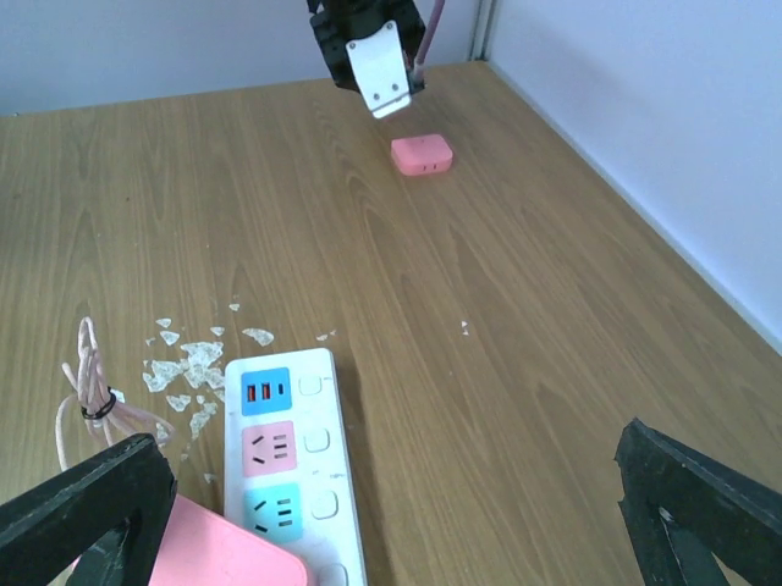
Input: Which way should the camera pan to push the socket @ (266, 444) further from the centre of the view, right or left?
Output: right
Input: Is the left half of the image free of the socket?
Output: no
